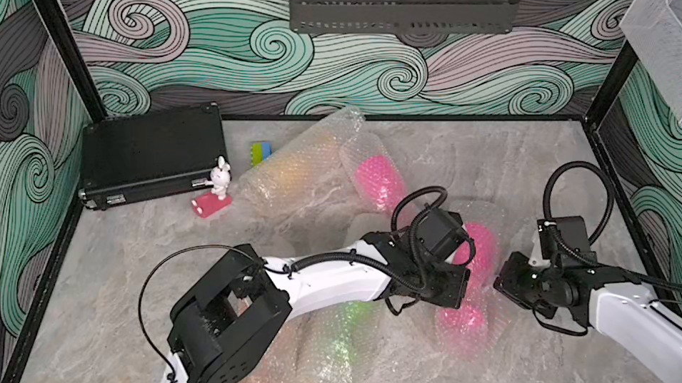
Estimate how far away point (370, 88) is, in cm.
122.5
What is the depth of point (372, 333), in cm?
86.2
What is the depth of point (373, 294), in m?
0.633
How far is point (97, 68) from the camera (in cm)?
117.1
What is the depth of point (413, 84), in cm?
122.0
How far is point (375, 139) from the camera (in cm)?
108.6
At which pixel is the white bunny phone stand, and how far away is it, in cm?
(221, 177), 102.9 cm
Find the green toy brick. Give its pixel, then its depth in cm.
(258, 152), 116.4 cm
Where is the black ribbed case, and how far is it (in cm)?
(179, 146), 119.6 cm
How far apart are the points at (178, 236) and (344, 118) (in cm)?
42.4
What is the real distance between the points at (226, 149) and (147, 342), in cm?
69.5
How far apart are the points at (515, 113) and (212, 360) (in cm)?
101.8
